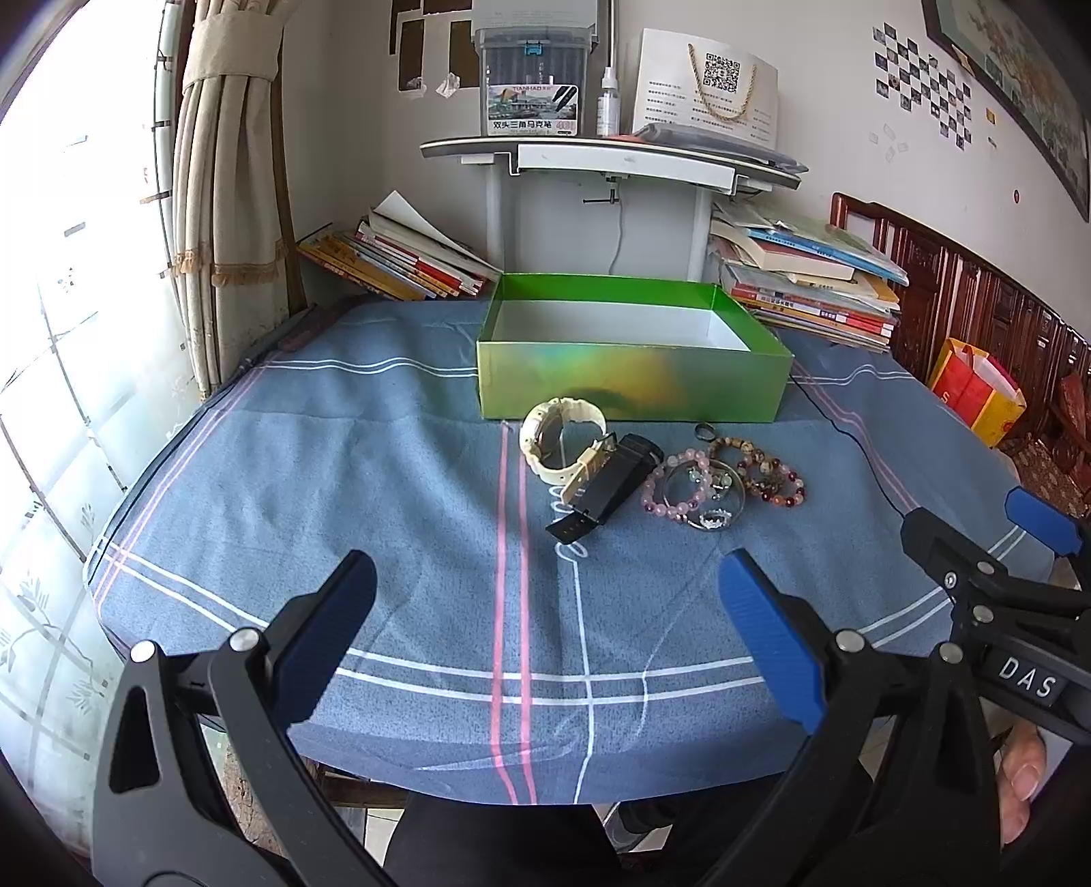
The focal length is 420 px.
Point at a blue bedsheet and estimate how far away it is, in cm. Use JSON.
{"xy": [513, 666], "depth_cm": 18.9}
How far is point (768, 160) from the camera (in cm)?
38.4
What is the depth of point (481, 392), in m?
0.343
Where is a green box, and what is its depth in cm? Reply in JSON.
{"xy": [626, 368], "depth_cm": 32.8}
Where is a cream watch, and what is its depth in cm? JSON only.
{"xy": [539, 439], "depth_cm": 30.0}
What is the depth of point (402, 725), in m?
0.158
